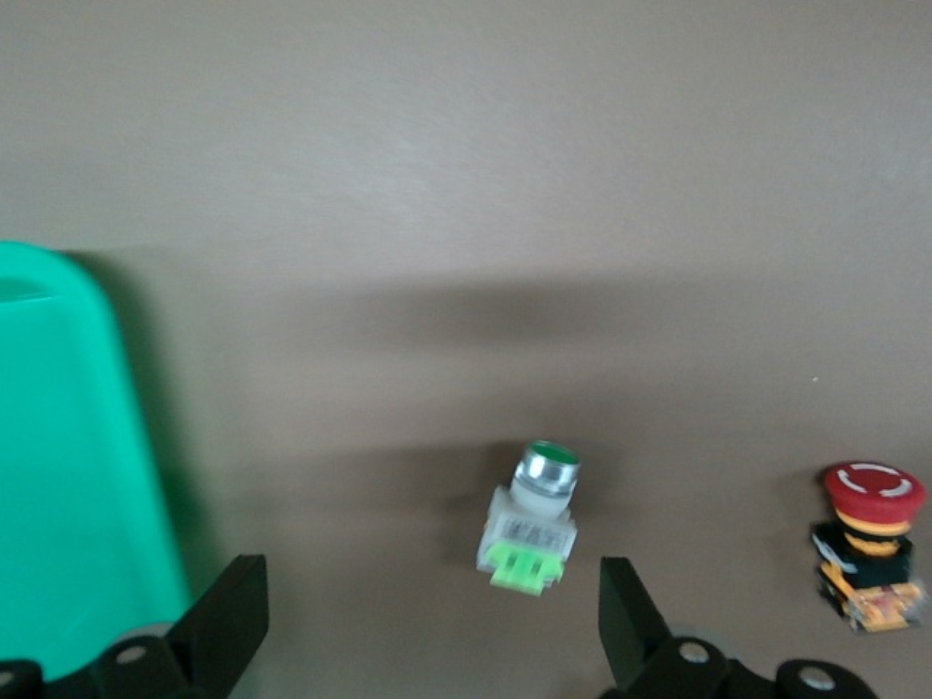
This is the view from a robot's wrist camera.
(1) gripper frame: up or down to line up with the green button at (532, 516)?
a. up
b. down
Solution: b
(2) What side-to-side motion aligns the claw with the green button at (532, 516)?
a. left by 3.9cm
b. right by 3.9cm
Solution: b
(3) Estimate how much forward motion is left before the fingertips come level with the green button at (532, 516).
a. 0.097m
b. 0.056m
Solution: a
